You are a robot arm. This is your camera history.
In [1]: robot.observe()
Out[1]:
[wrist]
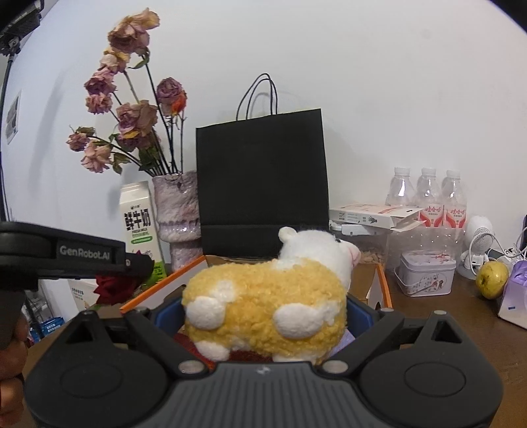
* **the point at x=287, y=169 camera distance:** 40.8 cm
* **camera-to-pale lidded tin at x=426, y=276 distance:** 35.9 cm
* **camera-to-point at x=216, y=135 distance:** 43.6 cm
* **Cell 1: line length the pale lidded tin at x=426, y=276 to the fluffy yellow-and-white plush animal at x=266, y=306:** 38.5 cm
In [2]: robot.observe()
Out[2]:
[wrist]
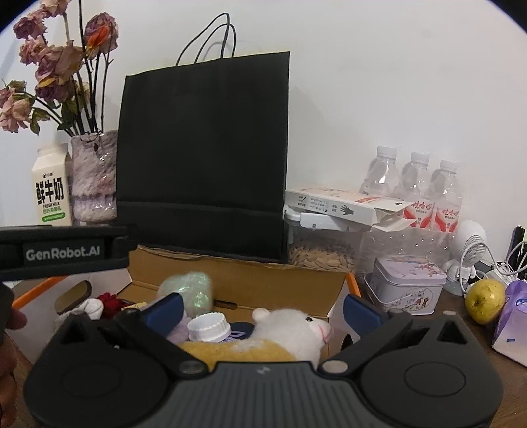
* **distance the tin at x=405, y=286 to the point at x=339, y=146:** 23.9 cm
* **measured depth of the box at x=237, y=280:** 30.0 cm
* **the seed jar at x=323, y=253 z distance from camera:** 32.6 cm
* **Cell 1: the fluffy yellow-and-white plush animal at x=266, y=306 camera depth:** 10.4 cm
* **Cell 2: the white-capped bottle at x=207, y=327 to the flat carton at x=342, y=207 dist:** 19.5 cm
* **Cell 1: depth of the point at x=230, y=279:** 11.5 cm
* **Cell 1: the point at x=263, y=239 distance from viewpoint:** 45.8 cm
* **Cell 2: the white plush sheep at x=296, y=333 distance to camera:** 15.8 cm
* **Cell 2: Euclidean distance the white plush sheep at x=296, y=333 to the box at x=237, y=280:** 15.3 cm
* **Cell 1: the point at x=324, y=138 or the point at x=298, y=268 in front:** the point at x=298, y=268
